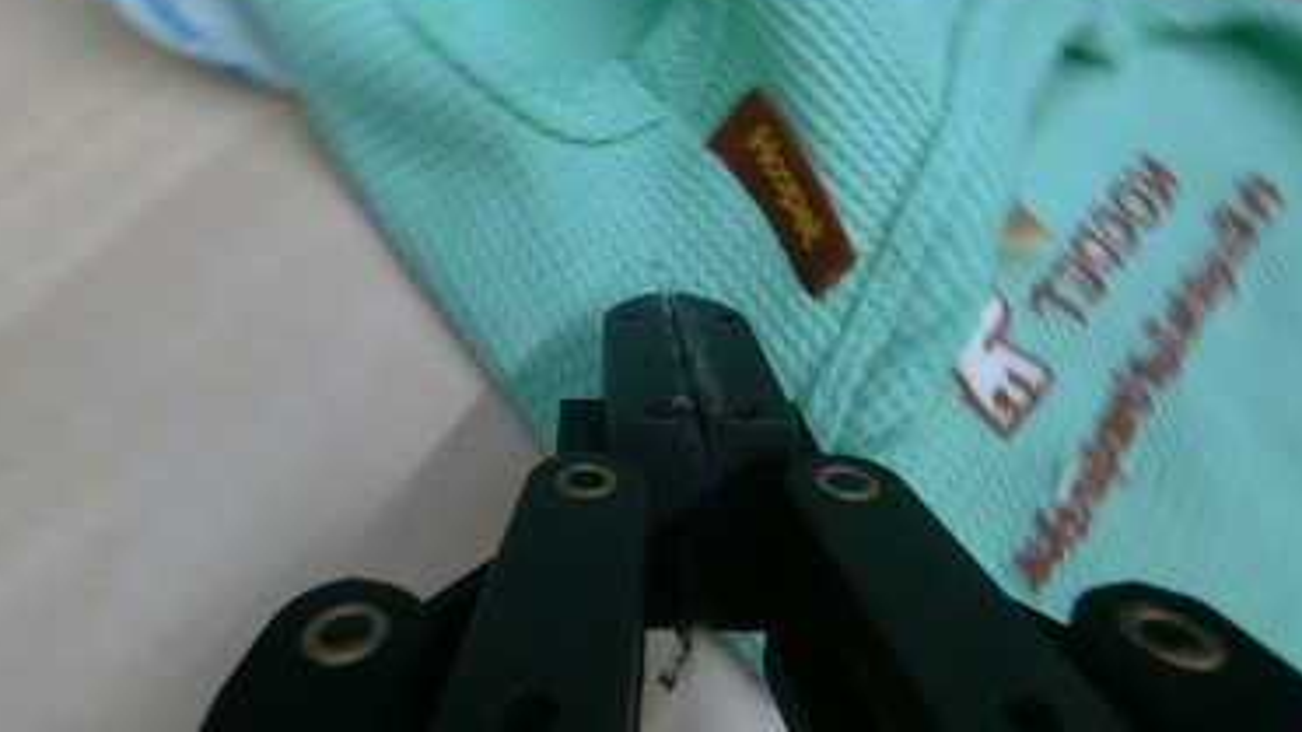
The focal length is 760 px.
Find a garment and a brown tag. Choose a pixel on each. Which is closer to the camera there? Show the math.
Garment: pixel (1006, 61), depth ≈ 13.0 cm
Brown tag: pixel (754, 145), depth ≈ 10.6 cm
Comparison: 10.6 < 13.0
Closer to the camera: brown tag
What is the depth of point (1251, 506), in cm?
12.2
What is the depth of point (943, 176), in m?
0.104
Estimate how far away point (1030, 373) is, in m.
0.106
